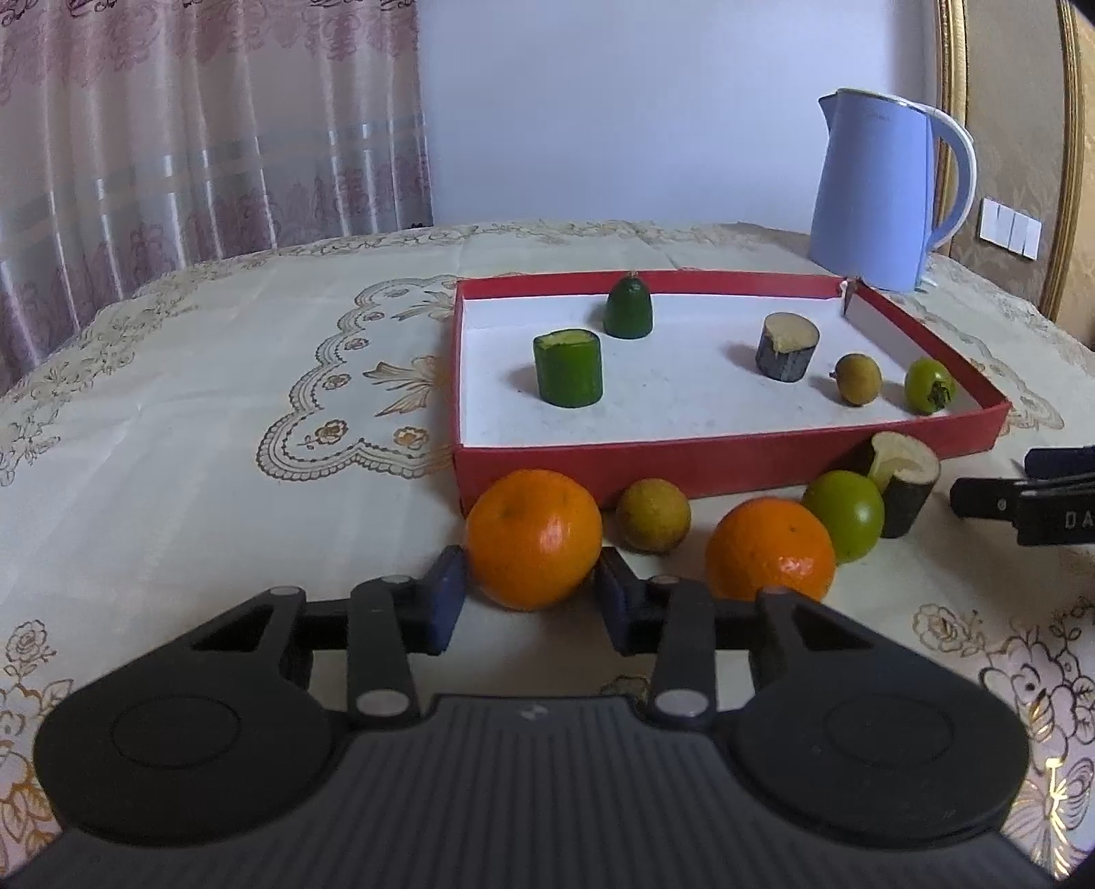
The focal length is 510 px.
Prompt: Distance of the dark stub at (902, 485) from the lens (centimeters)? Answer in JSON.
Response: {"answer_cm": 16}

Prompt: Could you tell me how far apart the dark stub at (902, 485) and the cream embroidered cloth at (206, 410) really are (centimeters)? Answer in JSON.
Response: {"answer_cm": 36}

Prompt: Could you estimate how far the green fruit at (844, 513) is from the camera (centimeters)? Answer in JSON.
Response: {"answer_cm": 15}

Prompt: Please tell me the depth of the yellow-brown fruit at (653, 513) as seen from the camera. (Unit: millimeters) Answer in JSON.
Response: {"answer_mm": 165}

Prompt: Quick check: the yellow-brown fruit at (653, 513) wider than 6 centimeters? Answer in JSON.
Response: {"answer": false}

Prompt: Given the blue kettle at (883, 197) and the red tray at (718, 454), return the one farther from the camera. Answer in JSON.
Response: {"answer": "blue kettle"}

